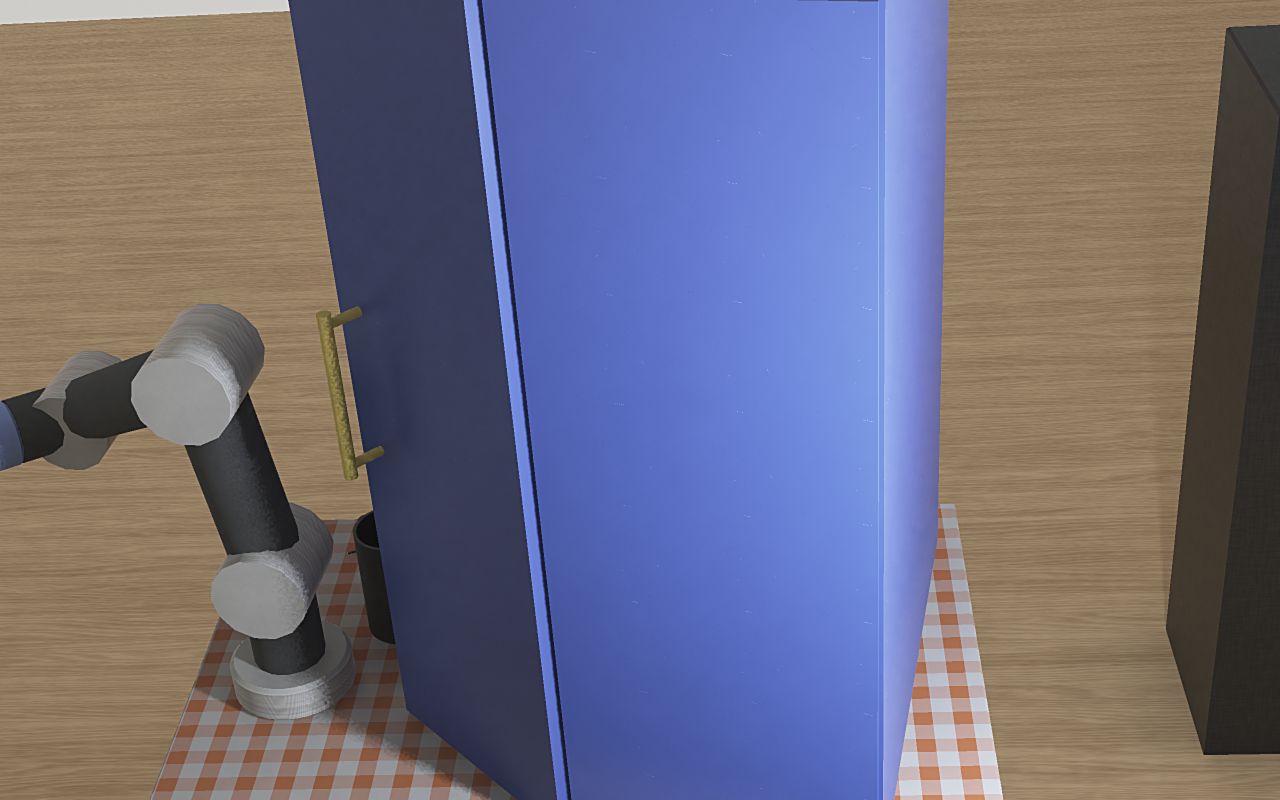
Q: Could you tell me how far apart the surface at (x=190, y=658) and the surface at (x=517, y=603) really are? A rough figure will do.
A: 2.0 metres
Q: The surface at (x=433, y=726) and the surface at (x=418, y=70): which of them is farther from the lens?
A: the surface at (x=433, y=726)
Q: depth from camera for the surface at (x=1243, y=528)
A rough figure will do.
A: 2.7 metres
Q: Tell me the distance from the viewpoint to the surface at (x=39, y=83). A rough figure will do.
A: 5.7 metres
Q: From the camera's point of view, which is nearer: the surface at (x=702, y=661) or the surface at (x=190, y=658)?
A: the surface at (x=702, y=661)
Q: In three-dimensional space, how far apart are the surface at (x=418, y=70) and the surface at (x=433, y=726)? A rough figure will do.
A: 0.6 metres
